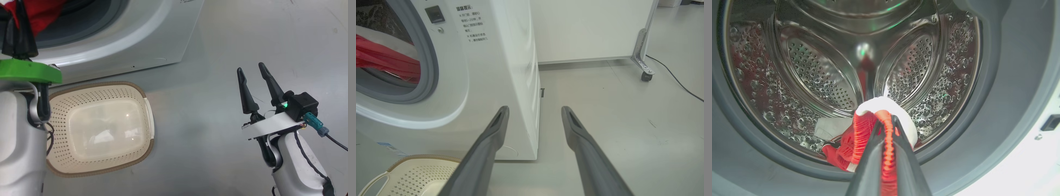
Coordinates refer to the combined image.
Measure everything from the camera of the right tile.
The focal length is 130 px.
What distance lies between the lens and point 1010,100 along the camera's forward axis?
11.9 cm

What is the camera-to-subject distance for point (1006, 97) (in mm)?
121
